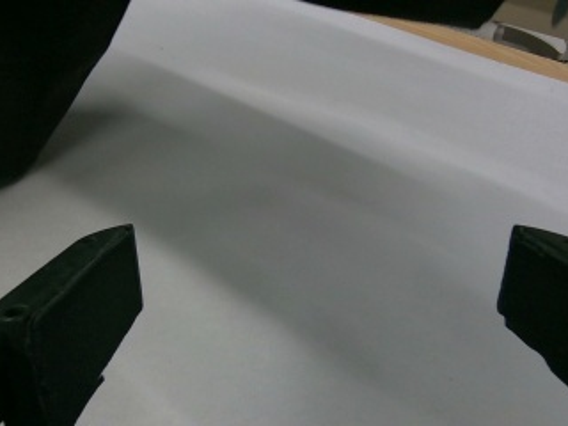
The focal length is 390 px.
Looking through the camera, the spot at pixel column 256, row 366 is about 143 mm away.
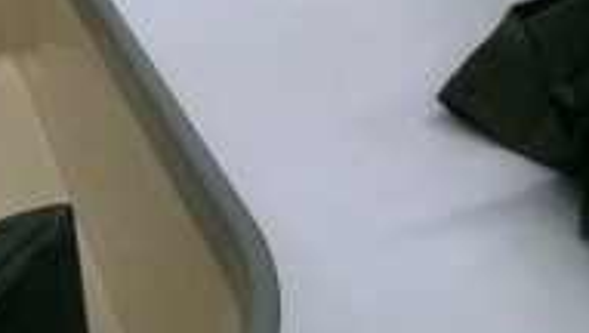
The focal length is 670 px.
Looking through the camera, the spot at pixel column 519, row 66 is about 285 mm away.
